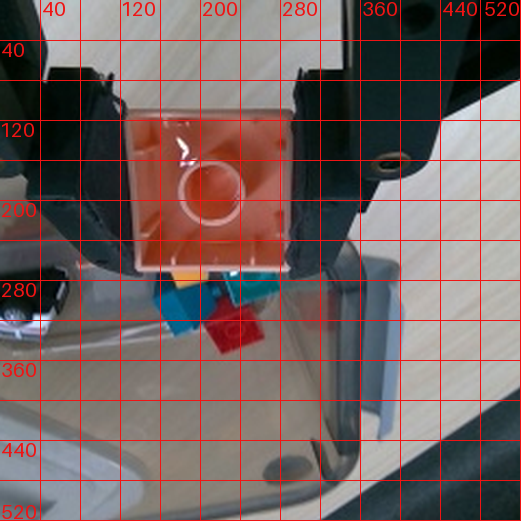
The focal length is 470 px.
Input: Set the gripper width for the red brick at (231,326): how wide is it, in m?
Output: ~0.034 m
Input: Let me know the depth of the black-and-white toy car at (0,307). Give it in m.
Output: ~0.254 m
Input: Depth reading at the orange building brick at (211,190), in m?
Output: ~0.102 m
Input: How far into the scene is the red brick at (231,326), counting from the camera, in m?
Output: ~0.310 m
